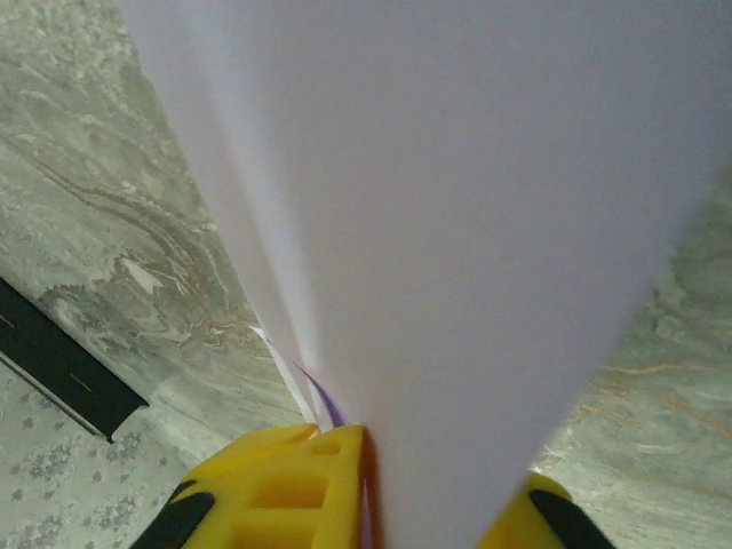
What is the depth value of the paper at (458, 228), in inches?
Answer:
About 2.7 in
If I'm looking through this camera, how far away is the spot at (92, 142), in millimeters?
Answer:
About 120 mm
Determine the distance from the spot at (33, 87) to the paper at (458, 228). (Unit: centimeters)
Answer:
About 12.0 cm
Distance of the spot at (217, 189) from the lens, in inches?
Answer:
About 4.0 in
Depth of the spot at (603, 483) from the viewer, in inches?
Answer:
About 3.9 in
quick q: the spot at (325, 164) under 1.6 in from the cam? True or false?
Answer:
False
